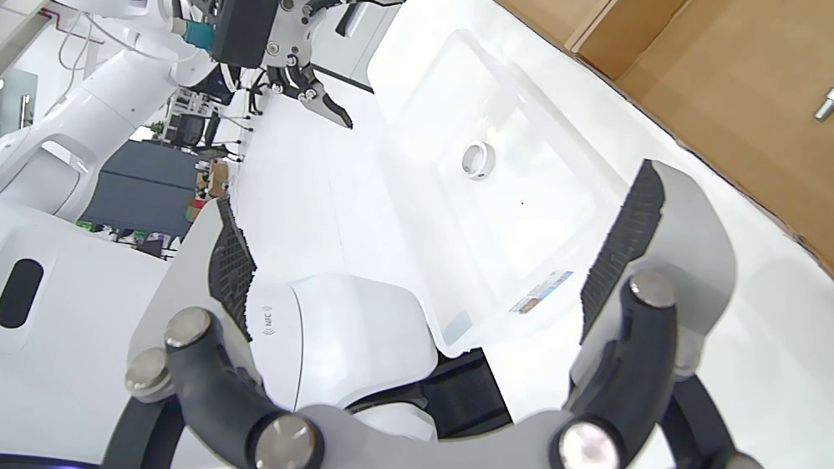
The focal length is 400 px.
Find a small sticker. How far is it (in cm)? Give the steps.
Pixel: (538, 293)
Opposite edges: (518, 312), (566, 270)
Size in the image = √((566 - 518)² + (312 - 270)²) = 64 px
Real size ≈ 5.6 cm
Distance = focal length × real size / size in the image = 400 × 5.6 / 64 = 35.0 cm
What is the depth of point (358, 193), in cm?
254.9
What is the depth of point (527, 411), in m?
0.37
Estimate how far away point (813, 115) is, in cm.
25.1
